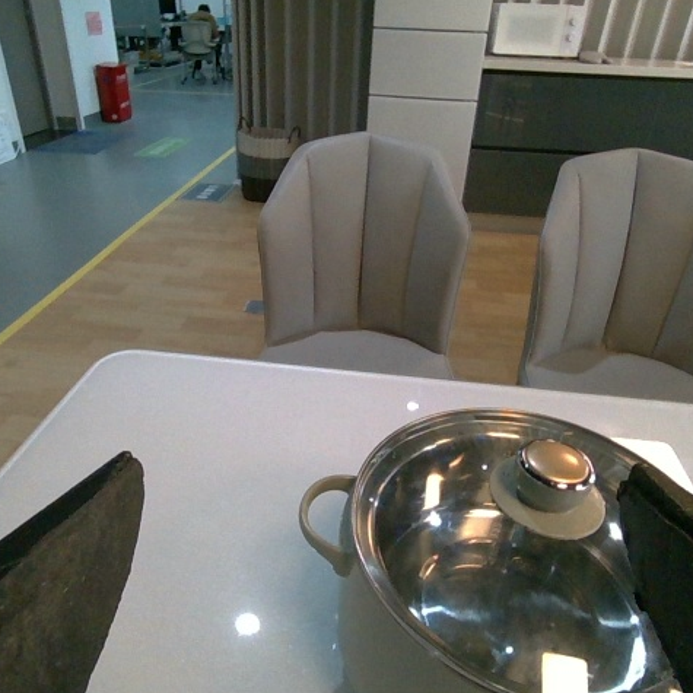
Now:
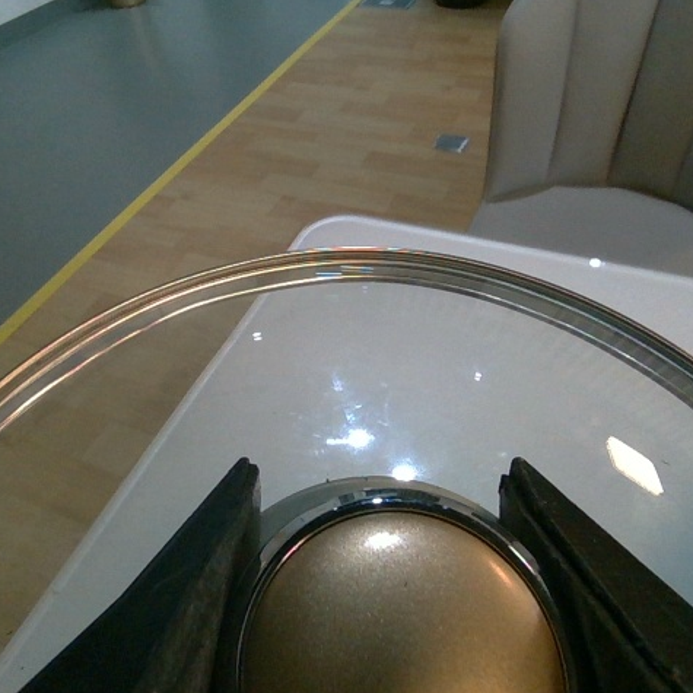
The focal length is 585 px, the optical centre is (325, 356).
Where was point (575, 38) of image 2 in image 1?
[313, 227]
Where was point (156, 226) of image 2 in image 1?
out of view
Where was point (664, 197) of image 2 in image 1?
[398, 335]
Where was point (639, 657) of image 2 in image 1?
on the gripper
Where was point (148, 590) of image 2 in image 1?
on the gripper
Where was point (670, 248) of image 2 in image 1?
[401, 369]
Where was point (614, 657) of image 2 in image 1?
on the gripper
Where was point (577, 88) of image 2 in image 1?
[321, 260]
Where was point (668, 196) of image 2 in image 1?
[401, 333]
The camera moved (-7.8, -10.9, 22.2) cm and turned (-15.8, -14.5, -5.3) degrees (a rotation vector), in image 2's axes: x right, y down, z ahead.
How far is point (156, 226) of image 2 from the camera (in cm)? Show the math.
Same point in image 1: out of view, so can't triangulate
Depth by eye ~ 197.1 cm
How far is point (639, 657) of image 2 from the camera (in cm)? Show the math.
Same point in image 1: it moves with the camera, so can't triangulate
Depth by eye ~ 6.2 cm
